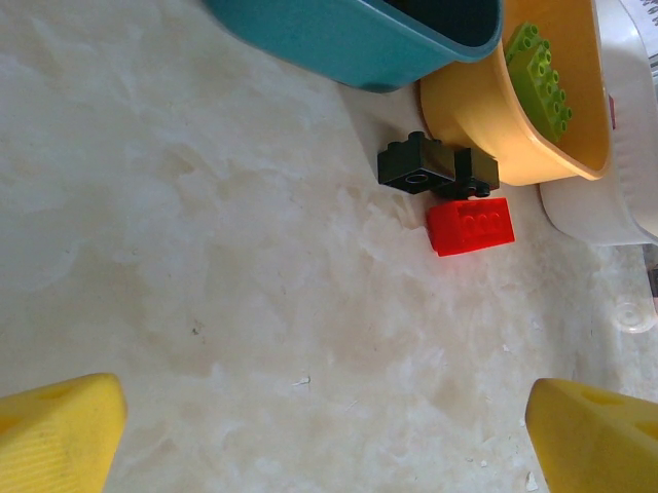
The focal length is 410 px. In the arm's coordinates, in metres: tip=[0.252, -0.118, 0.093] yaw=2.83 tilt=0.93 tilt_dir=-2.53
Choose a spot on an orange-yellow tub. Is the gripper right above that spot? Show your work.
Orange-yellow tub: pixel (471, 108)
Where the gripper would land: (191, 376)
Offset right in the image: about 0.137 m
Offset up in the image: about 0.149 m
Image right, in the arm's axes = (cos(yaw), sin(yaw)) = (cos(2.83), sin(2.83)) = (-0.952, 0.307)
Image up, in the arm's axes = (-sin(yaw), cos(yaw)) = (-0.307, -0.952)
Move = offset right * image right + offset up * image up = 0.137 * (-0.952, 0.307) + 0.149 * (-0.307, -0.952) = (-0.176, -0.100) m
Target = tip + move = (0.252, -0.118) + (-0.176, -0.100) = (0.076, -0.218) m
Distance to move = sqrt((-0.176)^2 + (-0.100)^2) = 0.202 m
Lined up (within 0.02 m)? 0.202 >= 0.02, so no
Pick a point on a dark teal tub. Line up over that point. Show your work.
Dark teal tub: pixel (371, 45)
Where the gripper would land: (191, 376)
Offset right in the image: about 0.050 m
Offset up in the image: about 0.143 m
Image right, in the arm's axes = (cos(yaw), sin(yaw)) = (cos(2.83), sin(2.83)) = (-0.952, 0.307)
Image up, in the arm's axes = (-sin(yaw), cos(yaw)) = (-0.307, -0.952)
Move = offset right * image right + offset up * image up = 0.050 * (-0.952, 0.307) + 0.143 * (-0.307, -0.952) = (-0.092, -0.121) m
Target = tip + move = (0.252, -0.118) + (-0.092, -0.121) = (0.160, -0.239) m
Distance to move = sqrt((-0.092)^2 + (-0.121)^2) = 0.152 m
Lined up to begin with (within 0.02 m)? 0.152 >= 0.02, so no
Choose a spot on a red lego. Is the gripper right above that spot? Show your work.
Red lego: pixel (463, 226)
Where the gripper would land: (191, 376)
Offset right in the image: about 0.149 m
Offset up in the image: about 0.084 m
Image right, in the arm's axes = (cos(yaw), sin(yaw)) = (cos(2.83), sin(2.83)) = (-0.952, 0.307)
Image up, in the arm's axes = (-sin(yaw), cos(yaw)) = (-0.307, -0.952)
Move = offset right * image right + offset up * image up = 0.149 * (-0.952, 0.307) + 0.084 * (-0.307, -0.952) = (-0.168, -0.034) m
Target = tip + move = (0.252, -0.118) + (-0.168, -0.034) = (0.084, -0.152) m
Distance to move = sqrt((-0.168)^2 + (-0.034)^2) = 0.171 m
Lined up (within 0.02 m)? 0.171 >= 0.02, so no
